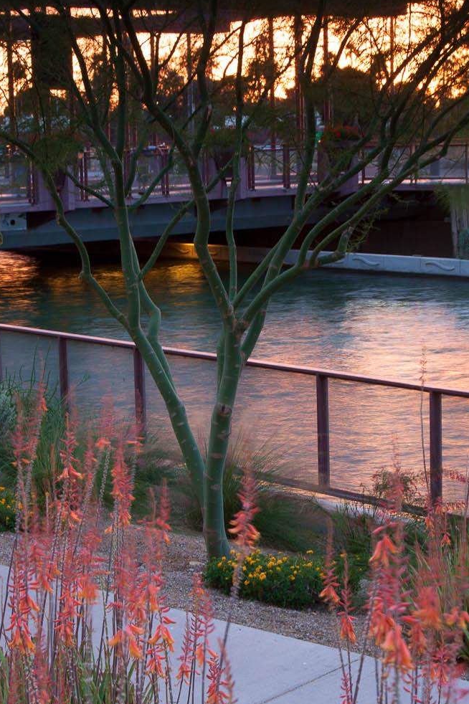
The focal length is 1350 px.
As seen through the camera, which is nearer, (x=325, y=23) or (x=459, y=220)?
(x=325, y=23)

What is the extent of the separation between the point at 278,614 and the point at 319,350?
18211mm

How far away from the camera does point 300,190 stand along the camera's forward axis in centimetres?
959

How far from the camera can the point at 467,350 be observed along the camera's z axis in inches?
1012

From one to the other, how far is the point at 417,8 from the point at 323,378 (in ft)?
10.7

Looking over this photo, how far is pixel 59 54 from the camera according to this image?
1117cm

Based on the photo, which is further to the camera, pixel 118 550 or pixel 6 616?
pixel 6 616

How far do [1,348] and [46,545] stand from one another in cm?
1083

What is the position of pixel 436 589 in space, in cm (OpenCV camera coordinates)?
(42, 50, 284)

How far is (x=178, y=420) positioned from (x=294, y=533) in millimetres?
1330

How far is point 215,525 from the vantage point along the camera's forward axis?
9.33m

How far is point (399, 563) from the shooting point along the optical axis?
8.76ft

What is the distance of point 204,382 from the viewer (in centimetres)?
1261

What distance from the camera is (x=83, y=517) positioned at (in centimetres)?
418

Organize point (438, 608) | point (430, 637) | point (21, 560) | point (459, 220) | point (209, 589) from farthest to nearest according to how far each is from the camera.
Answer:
1. point (459, 220)
2. point (209, 589)
3. point (21, 560)
4. point (430, 637)
5. point (438, 608)

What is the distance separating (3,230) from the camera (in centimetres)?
3534

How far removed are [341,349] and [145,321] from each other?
407 centimetres

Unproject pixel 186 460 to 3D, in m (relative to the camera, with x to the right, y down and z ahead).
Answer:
(-0.36, 0.82, 10.18)

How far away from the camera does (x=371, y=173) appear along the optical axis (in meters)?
41.2

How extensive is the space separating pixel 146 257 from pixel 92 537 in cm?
4363

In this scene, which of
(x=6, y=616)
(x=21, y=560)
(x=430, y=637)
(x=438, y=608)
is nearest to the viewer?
(x=438, y=608)

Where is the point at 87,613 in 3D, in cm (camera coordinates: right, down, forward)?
(-50, 89, 456)

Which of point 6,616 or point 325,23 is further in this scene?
point 325,23
